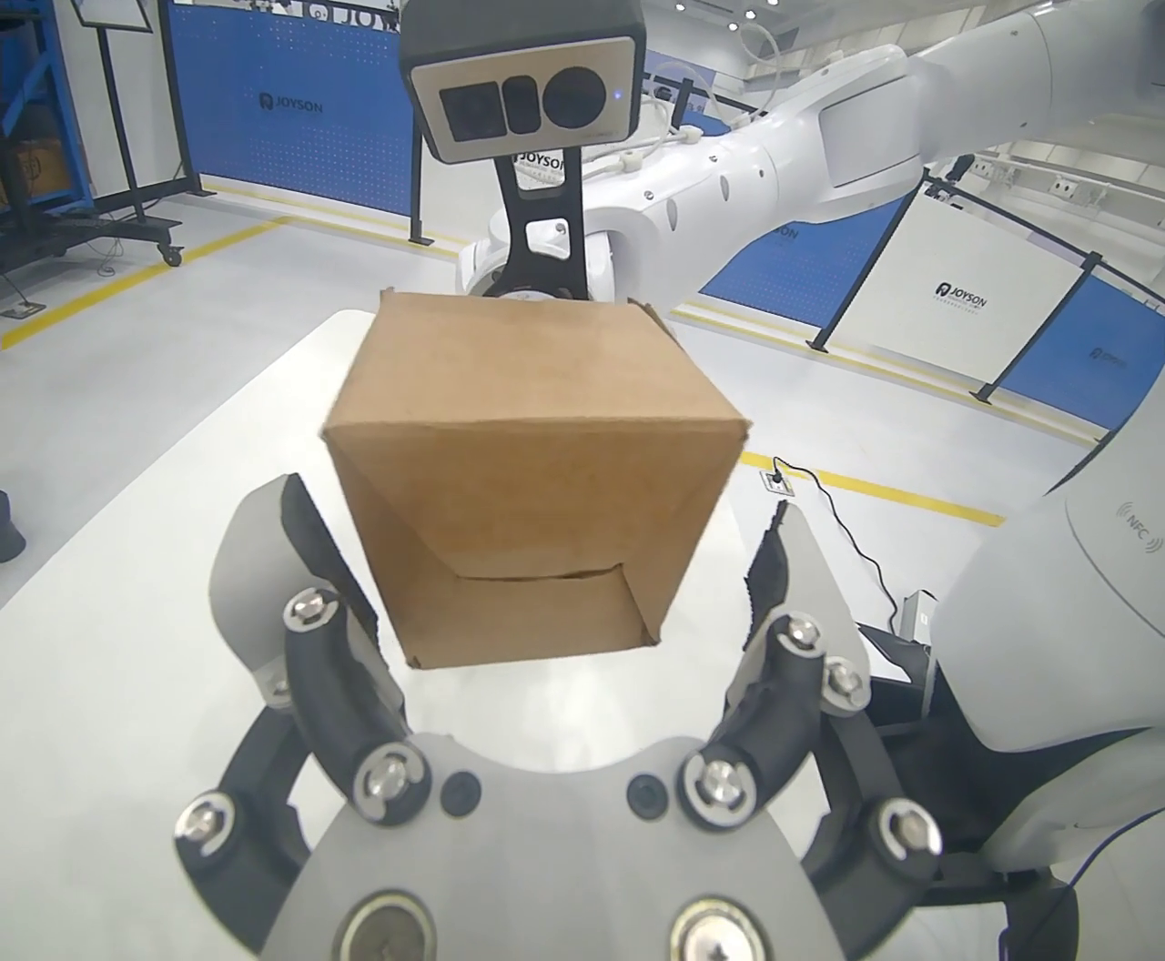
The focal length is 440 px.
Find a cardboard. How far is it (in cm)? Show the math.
Location: (535, 465)
Edge pixels: (339, 476), (718, 496)
Span in pixels = sqrt((718 - 339)^2 + (496 - 476)^2) = 380 px
Physical span ≈ 8.1 cm
Distance from the camera = focal length * physical span / span in pixels = 440 * 8.1 / 380 = 9.4 cm
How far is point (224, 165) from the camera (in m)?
2.631
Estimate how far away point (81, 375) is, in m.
1.308
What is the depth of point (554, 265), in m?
0.200
